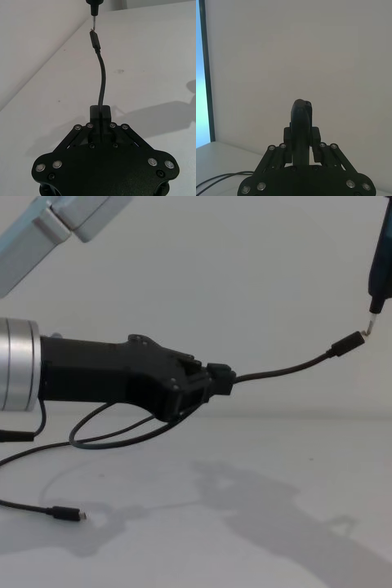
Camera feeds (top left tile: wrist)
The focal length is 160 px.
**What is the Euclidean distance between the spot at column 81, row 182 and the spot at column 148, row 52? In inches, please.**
18.9

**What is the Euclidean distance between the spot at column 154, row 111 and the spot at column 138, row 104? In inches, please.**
1.5

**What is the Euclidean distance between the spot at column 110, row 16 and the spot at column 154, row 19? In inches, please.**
9.4

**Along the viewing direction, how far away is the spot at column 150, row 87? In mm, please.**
399

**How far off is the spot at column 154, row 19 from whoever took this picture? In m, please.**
0.664

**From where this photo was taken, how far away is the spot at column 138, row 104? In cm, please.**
37.0

